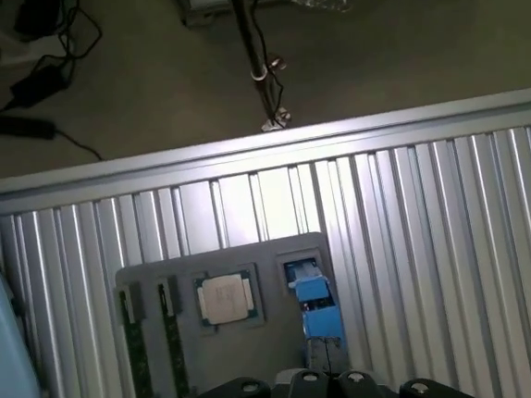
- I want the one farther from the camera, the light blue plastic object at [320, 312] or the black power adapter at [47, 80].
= black power adapter
